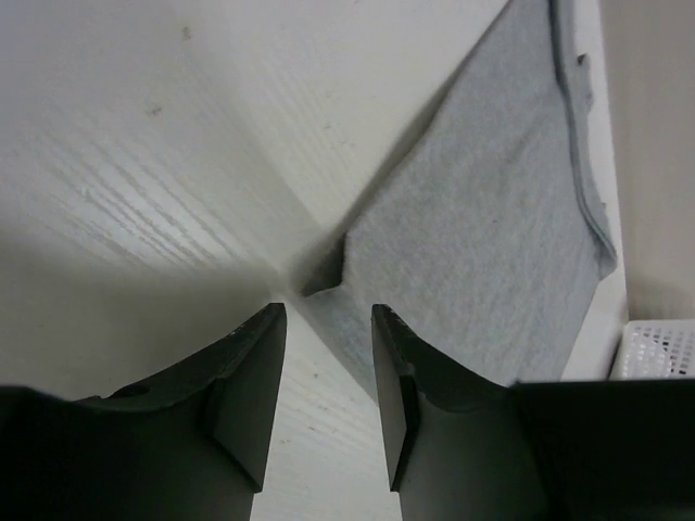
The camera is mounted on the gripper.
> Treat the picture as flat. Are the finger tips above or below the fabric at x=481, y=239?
Below
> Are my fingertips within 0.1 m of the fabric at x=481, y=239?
No
